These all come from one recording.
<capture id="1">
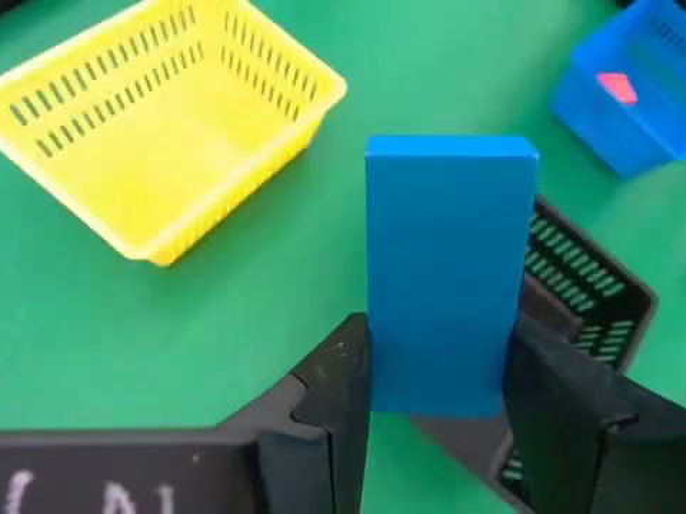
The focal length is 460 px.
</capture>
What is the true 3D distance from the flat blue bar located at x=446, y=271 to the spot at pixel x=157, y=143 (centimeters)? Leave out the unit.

25.0

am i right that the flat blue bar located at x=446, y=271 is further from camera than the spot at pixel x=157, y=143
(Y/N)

N

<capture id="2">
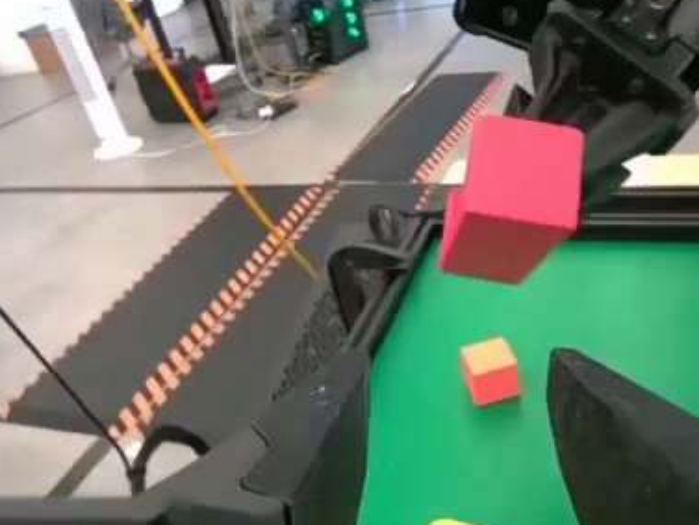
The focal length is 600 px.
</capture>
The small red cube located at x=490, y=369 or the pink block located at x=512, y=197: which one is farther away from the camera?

small red cube

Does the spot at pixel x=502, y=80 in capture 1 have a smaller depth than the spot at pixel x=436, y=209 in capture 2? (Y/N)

Y

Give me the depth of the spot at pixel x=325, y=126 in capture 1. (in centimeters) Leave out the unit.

32.0

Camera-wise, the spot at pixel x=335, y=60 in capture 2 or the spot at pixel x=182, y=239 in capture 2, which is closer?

spot at pixel x=182, y=239 in capture 2

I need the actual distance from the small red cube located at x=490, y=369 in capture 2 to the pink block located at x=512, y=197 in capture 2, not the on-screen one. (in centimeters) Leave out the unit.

24.5

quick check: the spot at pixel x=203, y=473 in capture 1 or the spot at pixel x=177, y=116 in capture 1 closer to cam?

spot at pixel x=203, y=473 in capture 1

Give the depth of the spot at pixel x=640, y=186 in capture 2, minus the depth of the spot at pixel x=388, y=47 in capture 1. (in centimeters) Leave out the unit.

18.5

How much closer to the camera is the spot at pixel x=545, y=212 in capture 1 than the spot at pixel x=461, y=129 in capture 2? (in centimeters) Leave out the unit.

271.4

